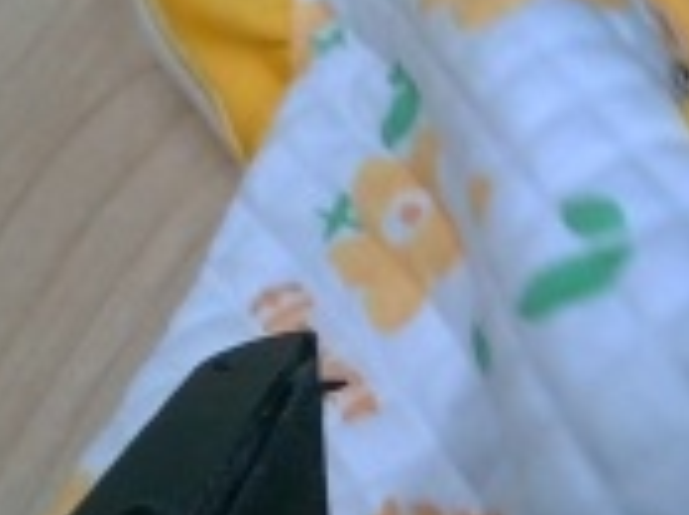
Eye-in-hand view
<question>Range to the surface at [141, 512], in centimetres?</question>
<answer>Around 7.3 cm.</answer>
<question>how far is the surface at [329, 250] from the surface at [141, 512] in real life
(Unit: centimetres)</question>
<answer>Estimated: 9.6 cm.</answer>
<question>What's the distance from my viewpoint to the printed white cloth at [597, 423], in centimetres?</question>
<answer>About 8.2 cm.</answer>
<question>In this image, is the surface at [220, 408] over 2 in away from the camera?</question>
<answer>Yes.</answer>
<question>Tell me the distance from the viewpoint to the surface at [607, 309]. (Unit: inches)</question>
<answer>Its depth is about 3.3 in.</answer>
